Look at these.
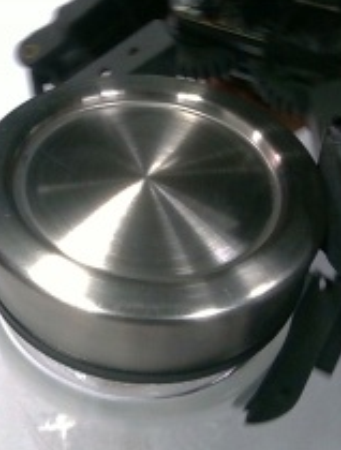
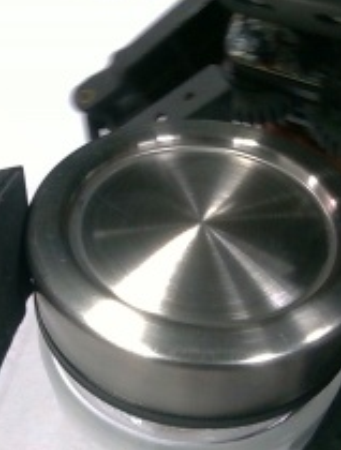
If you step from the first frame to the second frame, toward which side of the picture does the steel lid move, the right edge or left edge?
right edge

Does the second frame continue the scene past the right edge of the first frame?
no

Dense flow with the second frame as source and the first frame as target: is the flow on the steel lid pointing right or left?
left

